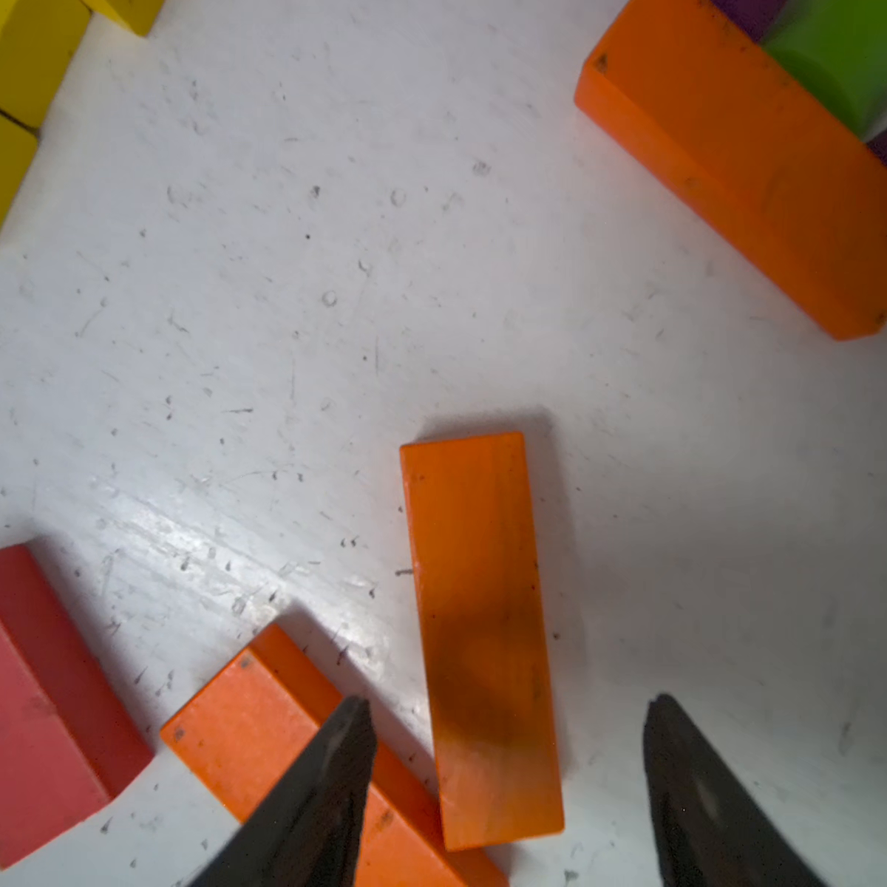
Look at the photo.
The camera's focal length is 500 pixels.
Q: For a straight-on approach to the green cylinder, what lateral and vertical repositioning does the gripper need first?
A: Right: 7.5cm, then up: 11.1cm.
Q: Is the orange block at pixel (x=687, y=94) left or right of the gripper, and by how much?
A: Right: 3.9cm.
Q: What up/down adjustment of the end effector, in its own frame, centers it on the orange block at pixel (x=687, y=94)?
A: Up: 10.3cm.
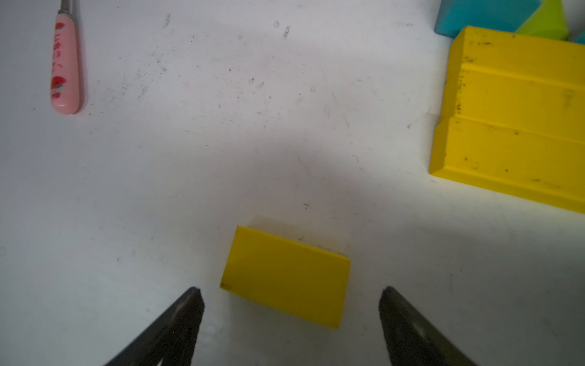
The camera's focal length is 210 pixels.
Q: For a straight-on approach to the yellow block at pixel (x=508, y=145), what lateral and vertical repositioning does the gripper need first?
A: Right: 11.2cm, then up: 5.6cm.
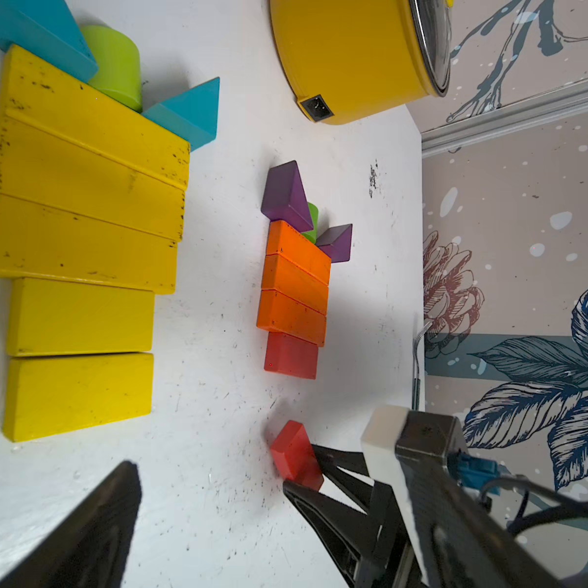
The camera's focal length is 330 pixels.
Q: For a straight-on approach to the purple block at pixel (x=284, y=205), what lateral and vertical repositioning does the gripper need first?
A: Right: 0.8cm, then up: 2.3cm.
